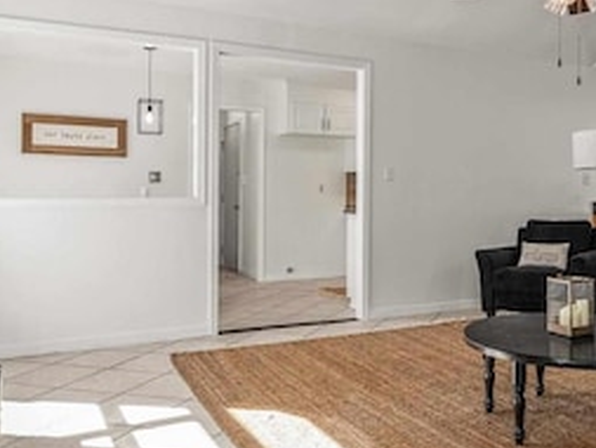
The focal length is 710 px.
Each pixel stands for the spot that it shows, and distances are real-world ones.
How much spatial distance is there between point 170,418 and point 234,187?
5839 millimetres

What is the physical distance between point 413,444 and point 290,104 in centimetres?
526

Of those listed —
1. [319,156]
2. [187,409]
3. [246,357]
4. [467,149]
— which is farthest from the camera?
[319,156]

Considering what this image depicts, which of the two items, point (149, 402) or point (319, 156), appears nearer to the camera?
point (149, 402)

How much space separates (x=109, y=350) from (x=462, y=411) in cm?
251

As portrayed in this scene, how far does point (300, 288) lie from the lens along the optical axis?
7548mm

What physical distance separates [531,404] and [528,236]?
2659mm

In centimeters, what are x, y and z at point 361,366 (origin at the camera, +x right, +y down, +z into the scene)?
(39, 83, 419)

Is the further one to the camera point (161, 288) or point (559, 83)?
point (559, 83)

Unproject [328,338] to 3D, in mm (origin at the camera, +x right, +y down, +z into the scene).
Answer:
(236, 785, 4980)

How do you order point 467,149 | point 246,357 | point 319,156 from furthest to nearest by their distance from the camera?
1. point 319,156
2. point 467,149
3. point 246,357

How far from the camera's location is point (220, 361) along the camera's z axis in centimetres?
439

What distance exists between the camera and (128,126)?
728cm

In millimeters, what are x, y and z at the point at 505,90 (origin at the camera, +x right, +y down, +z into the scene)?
(1897, -1214, 6236)

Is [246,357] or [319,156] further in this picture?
[319,156]

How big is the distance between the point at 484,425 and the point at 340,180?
5525 mm

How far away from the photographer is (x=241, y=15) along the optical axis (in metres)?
5.21

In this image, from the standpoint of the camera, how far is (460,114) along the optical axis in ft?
19.8

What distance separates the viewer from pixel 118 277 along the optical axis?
4998 millimetres

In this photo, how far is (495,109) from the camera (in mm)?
6204

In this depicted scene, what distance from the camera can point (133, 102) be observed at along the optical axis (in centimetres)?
728

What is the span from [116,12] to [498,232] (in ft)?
11.8

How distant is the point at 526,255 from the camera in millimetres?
5404
